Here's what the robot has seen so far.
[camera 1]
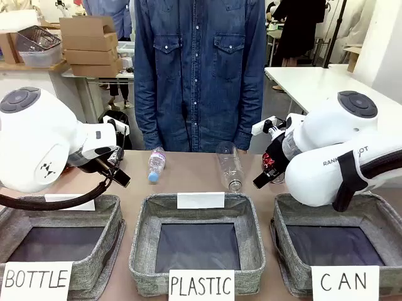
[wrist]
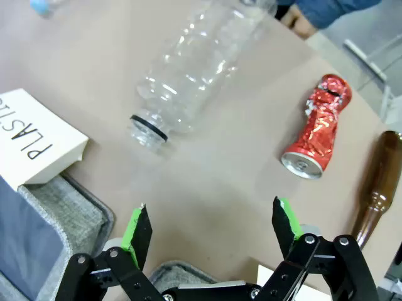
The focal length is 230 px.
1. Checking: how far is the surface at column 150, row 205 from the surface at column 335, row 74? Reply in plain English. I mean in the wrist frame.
Estimated: 30.2 cm.
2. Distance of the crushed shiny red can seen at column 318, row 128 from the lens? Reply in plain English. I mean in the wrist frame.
Roughly 23.0 cm from the viewpoint.
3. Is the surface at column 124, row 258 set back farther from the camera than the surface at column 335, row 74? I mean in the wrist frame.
No
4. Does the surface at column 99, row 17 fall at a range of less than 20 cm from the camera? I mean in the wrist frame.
No
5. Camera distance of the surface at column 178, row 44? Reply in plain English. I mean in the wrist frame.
Looks like 25.2 cm.
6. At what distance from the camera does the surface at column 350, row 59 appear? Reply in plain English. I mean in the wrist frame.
Maybe 125.8 cm.
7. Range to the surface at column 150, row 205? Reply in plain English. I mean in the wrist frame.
23.2 cm, roughly.
